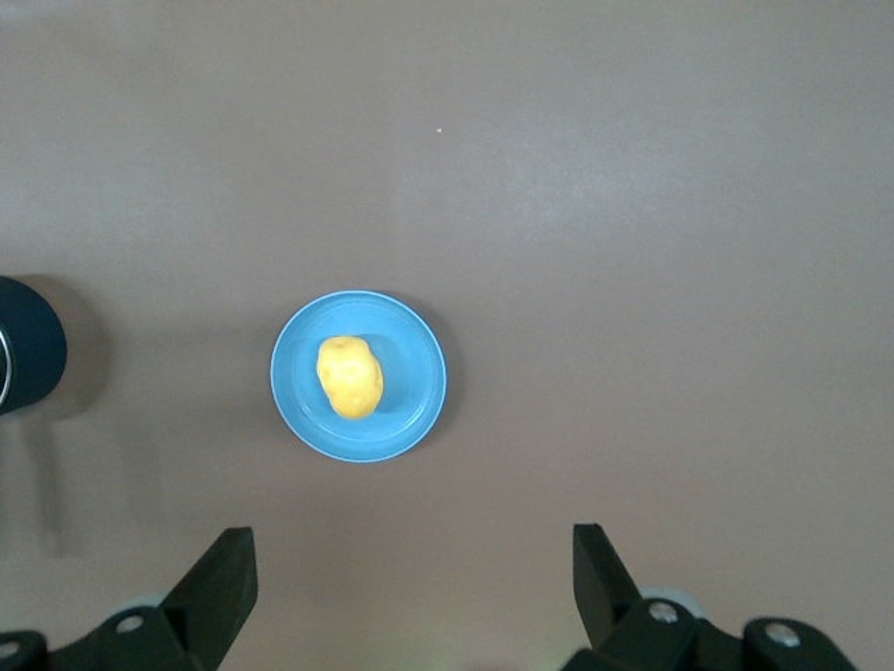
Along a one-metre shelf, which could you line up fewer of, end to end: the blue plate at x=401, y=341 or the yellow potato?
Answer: The blue plate
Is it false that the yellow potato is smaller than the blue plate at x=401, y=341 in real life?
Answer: No
